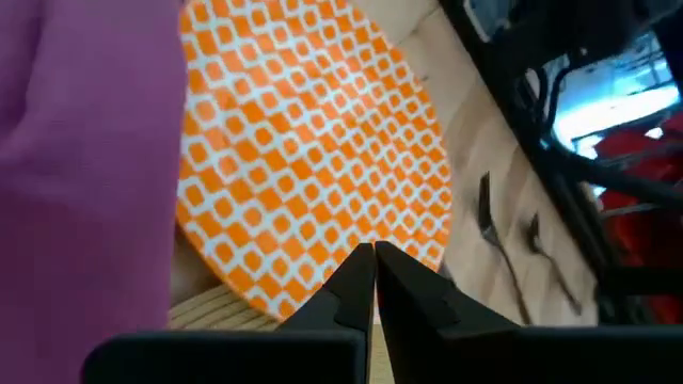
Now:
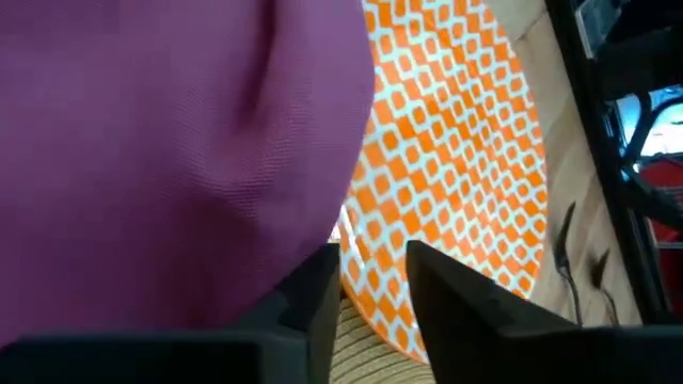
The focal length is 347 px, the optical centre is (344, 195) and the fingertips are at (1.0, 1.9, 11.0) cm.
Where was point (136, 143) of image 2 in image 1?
out of view
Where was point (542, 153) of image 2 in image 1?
[439, 130]
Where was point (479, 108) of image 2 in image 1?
[366, 98]
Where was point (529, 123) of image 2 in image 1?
[421, 105]
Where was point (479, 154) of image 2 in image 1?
[370, 139]
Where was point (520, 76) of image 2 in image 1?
[403, 64]
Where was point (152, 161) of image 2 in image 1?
out of view
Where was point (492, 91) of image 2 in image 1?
[378, 81]
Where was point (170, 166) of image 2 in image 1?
out of view
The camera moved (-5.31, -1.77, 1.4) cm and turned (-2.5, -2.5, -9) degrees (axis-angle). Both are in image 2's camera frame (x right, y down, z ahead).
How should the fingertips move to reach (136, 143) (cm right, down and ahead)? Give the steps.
Same point in image 1: out of view, so can't triangulate
Depth by eye ≈ 9.4 cm
Right of the camera = (x - centre x) × depth / focal length = (136 - 344) × 9.4 / 347 = -5.6 cm
Down from the camera = (y - centre y) × depth / focal length = (143 - 195) × 9.4 / 347 = -1.4 cm
From the fingertips = (right, down, depth) - fingertips = (-5.6, -1.4, 9.4) - (1.0, 1.9, 11.0) = (-6.6, -3.3, -1.6) cm
Between the fingers? no
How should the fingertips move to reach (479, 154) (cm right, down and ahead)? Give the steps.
Same point in image 1: (370, 139)
Lens distortion: small
With the camera's turn undone = (370, 139) rotated by (2.5, 2.5, 9) degrees = (395, 129)
Disparity in x = 395 - 479 = -84 px
Pixels from centre = 395 - 344 = 51 px
Depth = (focal length × move right - pixels from centre × move ahead) / disparity = (347 × (-5.31) - 51 × 1.4) / (-84) = (-1842.57 - 71.4) / (-84) = -1913.97 / (-84) = 22.8 cm
Right of the camera = (x - centre x) × depth / focal length = (479 - 344) × 22.8 / 347 = 8.9 cm
Down from the camera = (y - centre y) × depth / focal length = (154 - 195) × 22.8 / 347 = -2.7 cm
From the fingertips = (right, down, depth) - fingertips = (8.9, -2.7, 22.8) - (1.0, 1.9, 11.0) = (7.9, -4.6, 11.8) cm
Between the fingers? no
